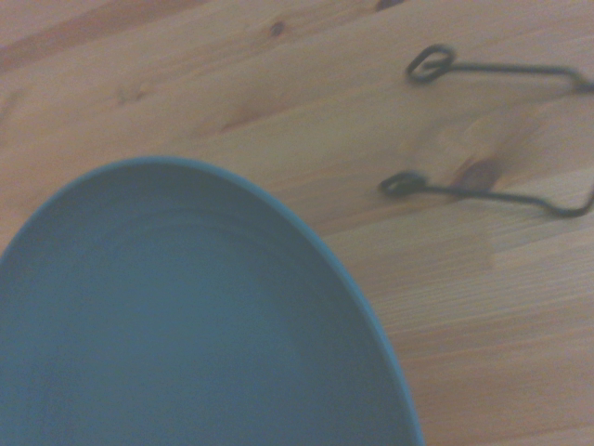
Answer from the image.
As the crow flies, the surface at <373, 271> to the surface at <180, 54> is 8.6 inches.
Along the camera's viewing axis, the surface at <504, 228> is 13.4 inches out.
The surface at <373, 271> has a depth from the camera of 14.1 inches.
